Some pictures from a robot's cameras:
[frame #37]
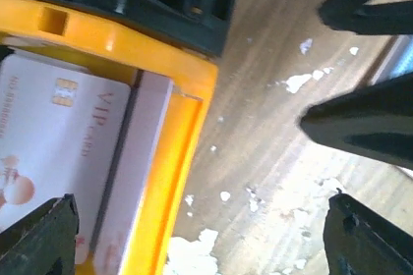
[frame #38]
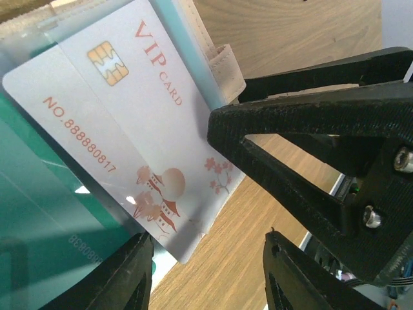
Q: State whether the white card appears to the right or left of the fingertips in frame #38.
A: left
